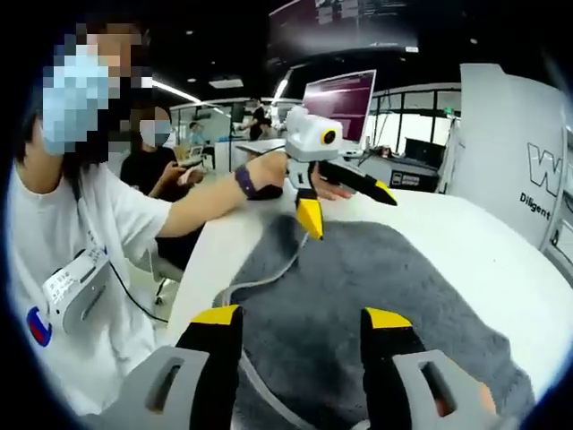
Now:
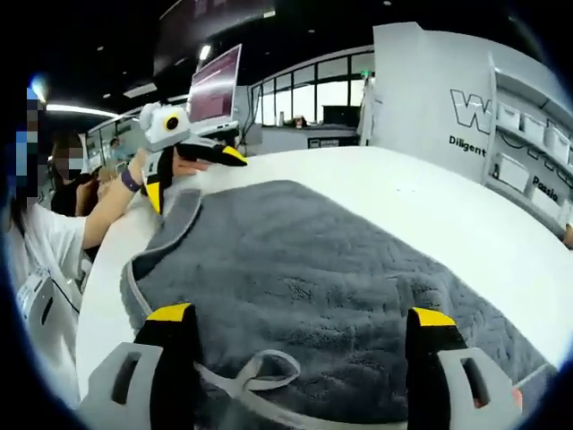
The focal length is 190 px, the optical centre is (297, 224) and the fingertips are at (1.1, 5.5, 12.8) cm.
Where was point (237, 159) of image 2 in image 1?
[390, 197]
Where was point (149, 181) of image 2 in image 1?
[300, 195]
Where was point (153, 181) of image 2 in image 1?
[306, 196]
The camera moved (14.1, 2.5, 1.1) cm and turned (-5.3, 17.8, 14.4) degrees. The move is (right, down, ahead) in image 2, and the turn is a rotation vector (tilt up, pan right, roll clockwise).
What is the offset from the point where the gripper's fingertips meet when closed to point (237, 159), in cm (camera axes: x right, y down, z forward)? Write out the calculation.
Same point in image 1: (390, 197)
Lens distortion: too large to triangulate
Estimated depth ≈ 29.7 cm
Right of the camera ≈ -10.1 cm
Down from the camera ≈ -11.0 cm
From the fingertips = (right, down, depth) - fingertips = (-10.1, -11.0, 29.7) - (1.1, 5.5, 12.8) = (-11.2, -16.5, 16.9) cm
Would the fingertips close on that exact spot? no
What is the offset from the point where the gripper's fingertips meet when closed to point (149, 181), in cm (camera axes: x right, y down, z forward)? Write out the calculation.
Same point in image 1: (300, 195)
Lens distortion: too large to triangulate
Estimated depth ≈ 20.6 cm
Right of the camera ≈ -21.1 cm
Down from the camera ≈ -6.1 cm
From the fingertips = (right, down, depth) - fingertips = (-21.1, -6.1, 20.6) - (1.1, 5.5, 12.8) = (-22.2, -11.6, 7.8) cm
Would the fingertips close on that exact spot? no
